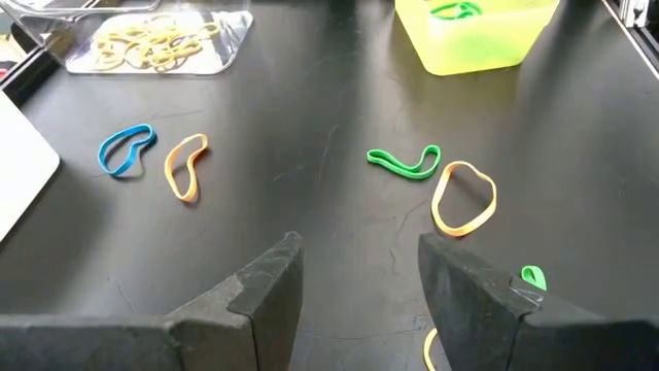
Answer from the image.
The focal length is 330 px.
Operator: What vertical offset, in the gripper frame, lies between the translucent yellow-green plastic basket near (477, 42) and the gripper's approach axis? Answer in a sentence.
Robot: In the gripper frame, the vertical correction needed to align with the translucent yellow-green plastic basket is 3.1 inches up.
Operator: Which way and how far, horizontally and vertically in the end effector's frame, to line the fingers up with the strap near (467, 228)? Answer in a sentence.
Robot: To line the gripper up with the strap near (467, 228) in its own frame, it should move 3.6 inches right and 2.3 inches down.
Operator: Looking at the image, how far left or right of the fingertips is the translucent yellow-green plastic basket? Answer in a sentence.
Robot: In the left-right direction, the translucent yellow-green plastic basket is displaced from the claw by 5.2 inches right.
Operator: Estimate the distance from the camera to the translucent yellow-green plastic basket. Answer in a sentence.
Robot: From where the picture was taken, the translucent yellow-green plastic basket is about 13.0 inches away.
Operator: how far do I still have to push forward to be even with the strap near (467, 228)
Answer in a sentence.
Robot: Measured along the approach axis, the fingertips are short of the strap near (467, 228) by 5.0 inches.
